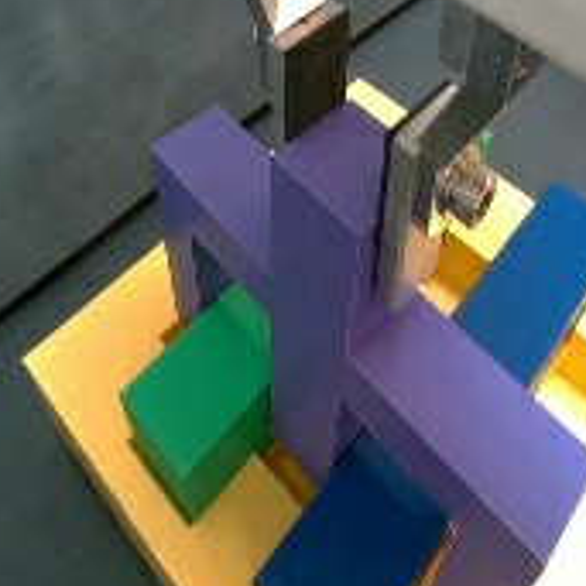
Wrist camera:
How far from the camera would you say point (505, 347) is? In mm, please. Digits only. 205
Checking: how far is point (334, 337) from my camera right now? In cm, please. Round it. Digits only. 14
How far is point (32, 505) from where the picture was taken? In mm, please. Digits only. 259
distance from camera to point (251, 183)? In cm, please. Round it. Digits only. 18
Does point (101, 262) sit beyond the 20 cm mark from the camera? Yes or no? yes
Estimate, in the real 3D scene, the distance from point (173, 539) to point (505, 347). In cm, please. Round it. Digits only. 14
